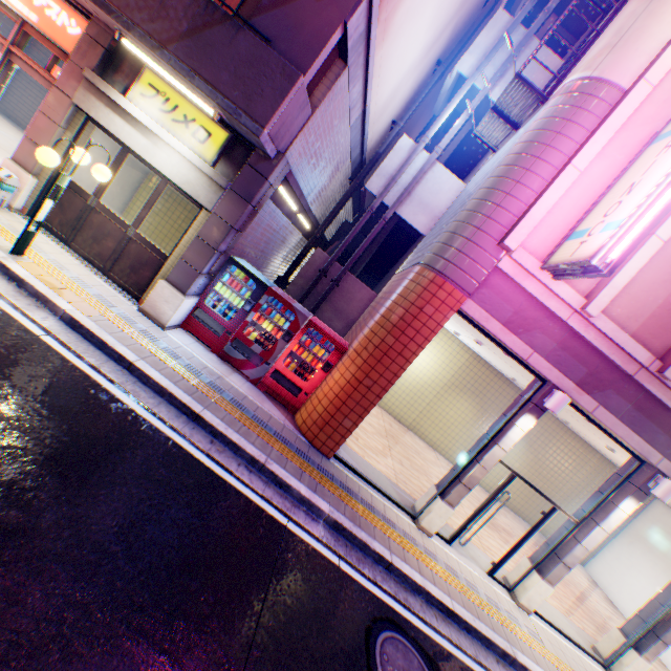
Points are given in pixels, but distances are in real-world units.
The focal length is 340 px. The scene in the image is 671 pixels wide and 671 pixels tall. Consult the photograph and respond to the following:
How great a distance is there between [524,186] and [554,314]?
2549mm

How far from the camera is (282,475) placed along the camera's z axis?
224 inches

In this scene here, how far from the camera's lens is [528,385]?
751 centimetres

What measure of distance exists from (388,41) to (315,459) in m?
9.21

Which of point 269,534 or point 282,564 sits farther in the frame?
point 269,534

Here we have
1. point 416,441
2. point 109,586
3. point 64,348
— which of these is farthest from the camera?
point 416,441

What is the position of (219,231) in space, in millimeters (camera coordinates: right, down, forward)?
(-2382, -2145, 6898)

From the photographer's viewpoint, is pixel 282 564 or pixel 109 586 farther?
pixel 282 564

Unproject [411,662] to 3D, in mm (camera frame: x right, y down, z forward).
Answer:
(1022, 4392, 4512)

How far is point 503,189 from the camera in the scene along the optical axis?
6.59 metres

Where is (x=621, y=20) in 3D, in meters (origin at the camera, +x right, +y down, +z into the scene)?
(5.49, -6.05, 6.44)

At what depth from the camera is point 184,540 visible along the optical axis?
3797 mm

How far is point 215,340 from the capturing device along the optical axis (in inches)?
306

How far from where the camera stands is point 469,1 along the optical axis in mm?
10516

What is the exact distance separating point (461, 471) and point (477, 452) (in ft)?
1.81

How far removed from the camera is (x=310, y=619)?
4039 mm

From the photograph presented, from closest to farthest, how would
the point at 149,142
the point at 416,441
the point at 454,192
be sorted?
the point at 149,142 < the point at 454,192 < the point at 416,441

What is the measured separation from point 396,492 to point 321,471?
2.68 m

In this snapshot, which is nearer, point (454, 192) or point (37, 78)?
point (37, 78)

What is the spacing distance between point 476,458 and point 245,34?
29.9 feet

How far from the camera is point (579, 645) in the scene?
7812 millimetres

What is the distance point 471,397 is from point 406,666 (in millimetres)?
11413

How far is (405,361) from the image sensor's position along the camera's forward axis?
6941 millimetres
